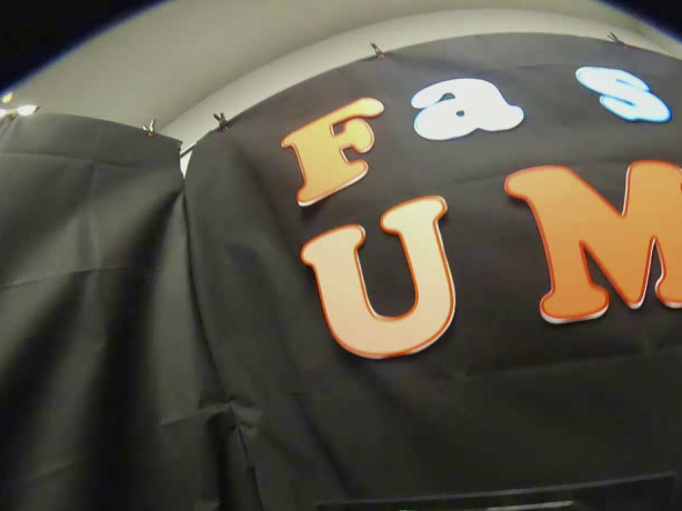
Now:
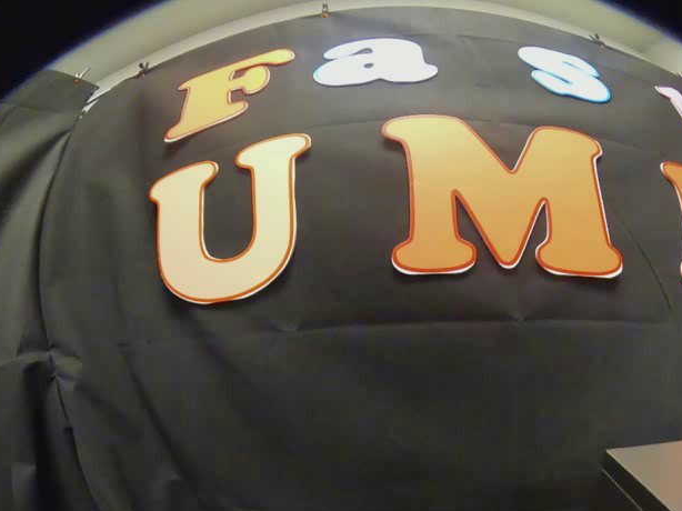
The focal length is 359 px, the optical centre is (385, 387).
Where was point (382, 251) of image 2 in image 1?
[532, 304]
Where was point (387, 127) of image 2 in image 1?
[508, 184]
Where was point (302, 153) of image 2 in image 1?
[442, 216]
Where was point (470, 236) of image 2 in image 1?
[600, 281]
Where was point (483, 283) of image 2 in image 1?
[617, 321]
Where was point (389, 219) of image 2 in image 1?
[529, 272]
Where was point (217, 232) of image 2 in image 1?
[379, 293]
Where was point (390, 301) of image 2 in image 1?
[542, 344]
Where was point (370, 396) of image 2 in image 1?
[536, 426]
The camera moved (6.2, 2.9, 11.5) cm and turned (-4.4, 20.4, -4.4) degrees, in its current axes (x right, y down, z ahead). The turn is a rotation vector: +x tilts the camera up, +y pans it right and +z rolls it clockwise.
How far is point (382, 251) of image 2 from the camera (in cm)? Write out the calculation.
In image 1: (532, 304)
Lens distortion: too large to triangulate
Depth: about 49.8 cm
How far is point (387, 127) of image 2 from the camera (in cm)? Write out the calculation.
In image 1: (508, 184)
Lens distortion: too large to triangulate
Depth: about 43.6 cm
